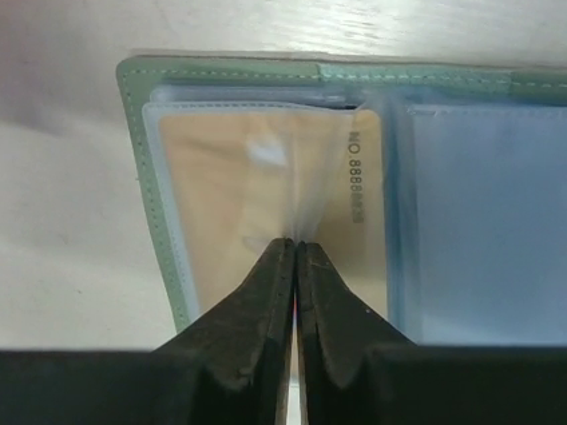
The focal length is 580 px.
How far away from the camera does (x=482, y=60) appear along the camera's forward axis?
123 mm

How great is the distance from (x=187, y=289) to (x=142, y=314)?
38 mm

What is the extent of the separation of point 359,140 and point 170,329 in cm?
11.5

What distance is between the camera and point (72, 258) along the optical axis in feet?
0.70

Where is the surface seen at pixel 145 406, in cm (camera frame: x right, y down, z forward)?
(-0.7, 1.0, 3.2)

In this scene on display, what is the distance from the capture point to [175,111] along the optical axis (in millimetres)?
148

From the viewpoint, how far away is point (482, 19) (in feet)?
0.39

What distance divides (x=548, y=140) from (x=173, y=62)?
9.5 centimetres

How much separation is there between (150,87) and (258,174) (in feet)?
0.14

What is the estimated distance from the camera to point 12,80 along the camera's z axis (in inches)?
7.06

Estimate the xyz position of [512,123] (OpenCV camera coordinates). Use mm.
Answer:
(49, -19, 121)

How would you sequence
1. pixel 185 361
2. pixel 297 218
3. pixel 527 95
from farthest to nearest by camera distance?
pixel 297 218, pixel 527 95, pixel 185 361

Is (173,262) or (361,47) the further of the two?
(173,262)

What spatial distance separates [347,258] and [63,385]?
0.400 feet

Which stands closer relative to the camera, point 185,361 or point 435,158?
point 185,361

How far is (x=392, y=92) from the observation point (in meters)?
0.13

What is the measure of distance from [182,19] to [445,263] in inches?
3.57

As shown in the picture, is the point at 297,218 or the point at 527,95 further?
the point at 297,218

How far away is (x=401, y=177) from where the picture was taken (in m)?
0.14

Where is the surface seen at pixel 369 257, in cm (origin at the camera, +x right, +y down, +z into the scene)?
(2.2, 1.1, 14.9)

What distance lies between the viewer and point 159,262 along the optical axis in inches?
7.73

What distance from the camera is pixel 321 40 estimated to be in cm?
13.5

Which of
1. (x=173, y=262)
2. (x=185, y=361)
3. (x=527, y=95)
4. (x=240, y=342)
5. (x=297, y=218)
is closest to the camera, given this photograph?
(x=185, y=361)
